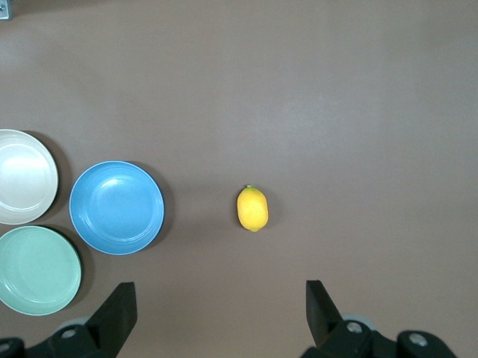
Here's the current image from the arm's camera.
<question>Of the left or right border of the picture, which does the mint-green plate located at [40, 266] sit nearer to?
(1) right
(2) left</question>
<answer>(2)</answer>
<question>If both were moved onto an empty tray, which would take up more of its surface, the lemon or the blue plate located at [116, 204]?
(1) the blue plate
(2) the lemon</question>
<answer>(1)</answer>
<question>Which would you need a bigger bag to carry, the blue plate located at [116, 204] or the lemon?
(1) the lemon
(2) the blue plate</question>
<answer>(2)</answer>
